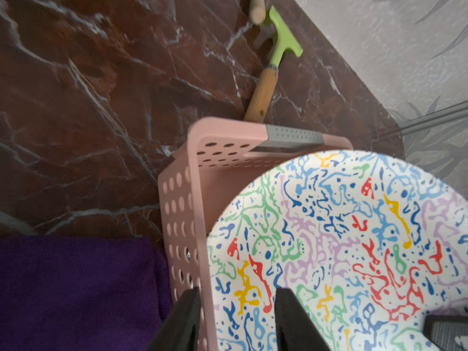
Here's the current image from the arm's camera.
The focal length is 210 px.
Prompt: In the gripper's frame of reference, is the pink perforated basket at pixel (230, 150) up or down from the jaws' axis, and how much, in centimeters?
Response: Up 3.3 cm.

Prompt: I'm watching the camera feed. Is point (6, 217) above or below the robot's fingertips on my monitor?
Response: Above.

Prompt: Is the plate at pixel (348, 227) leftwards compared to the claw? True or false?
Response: False.

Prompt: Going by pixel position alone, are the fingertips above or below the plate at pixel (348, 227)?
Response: Below.

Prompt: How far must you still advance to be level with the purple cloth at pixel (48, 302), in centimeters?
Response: 1.2 cm.

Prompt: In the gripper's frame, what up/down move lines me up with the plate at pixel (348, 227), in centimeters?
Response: Down 3.6 cm.

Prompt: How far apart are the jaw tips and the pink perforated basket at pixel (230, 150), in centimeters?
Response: 9.9 cm.

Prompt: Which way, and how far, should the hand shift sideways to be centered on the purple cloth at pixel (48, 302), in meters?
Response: Left 0.103 m.

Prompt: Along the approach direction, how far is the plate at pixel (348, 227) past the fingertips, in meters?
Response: 0.093 m.

